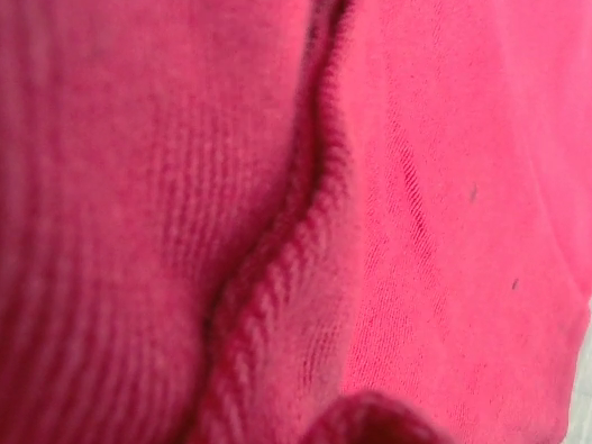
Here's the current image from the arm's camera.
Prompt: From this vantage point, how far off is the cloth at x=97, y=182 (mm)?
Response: 59 mm

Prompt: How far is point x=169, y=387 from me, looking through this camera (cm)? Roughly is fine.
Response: 6 cm

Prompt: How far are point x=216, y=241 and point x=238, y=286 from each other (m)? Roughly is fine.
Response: 0.01 m

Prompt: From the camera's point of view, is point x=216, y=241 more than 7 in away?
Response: No

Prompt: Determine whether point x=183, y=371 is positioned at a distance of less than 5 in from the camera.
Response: Yes

